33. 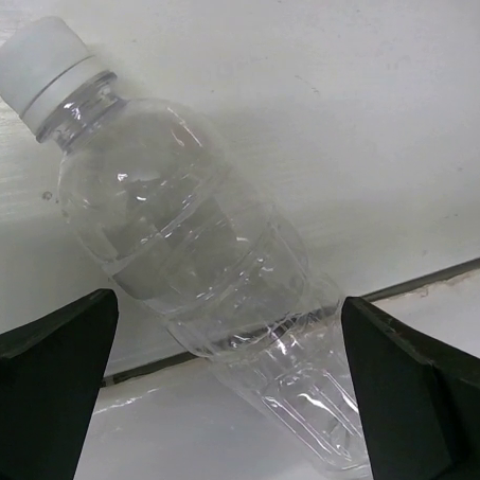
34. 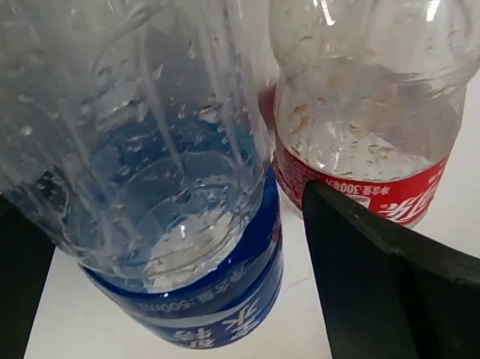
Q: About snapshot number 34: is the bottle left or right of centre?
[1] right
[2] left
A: 1
